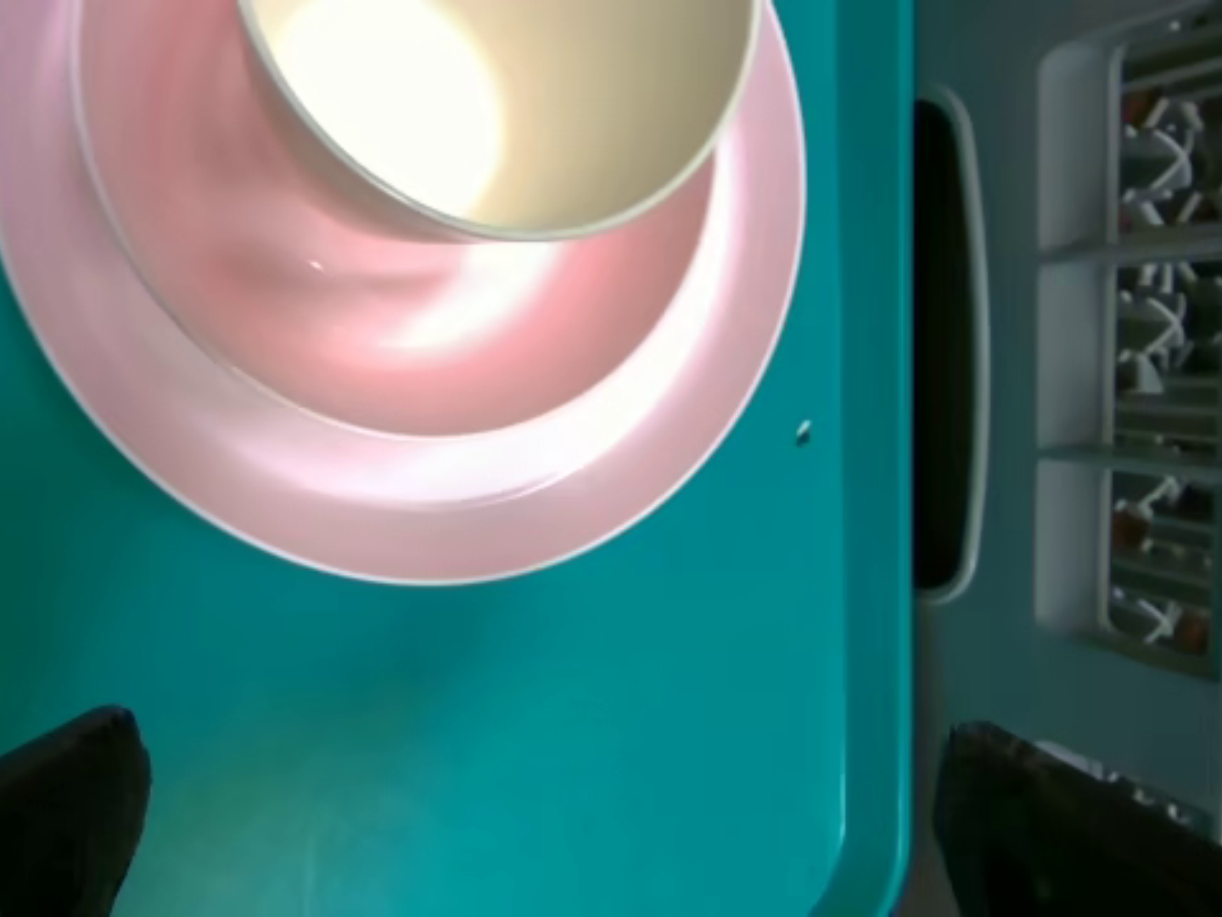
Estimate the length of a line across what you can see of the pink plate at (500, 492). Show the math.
Real size ≈ 17.8 cm
Opposite edges: (14, 284), (785, 309)
Size in pixels = √((785 - 14)² + (309 - 284)²) = 771 px
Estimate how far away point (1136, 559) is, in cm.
21.5
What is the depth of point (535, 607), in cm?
22.9
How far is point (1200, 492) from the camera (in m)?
0.194
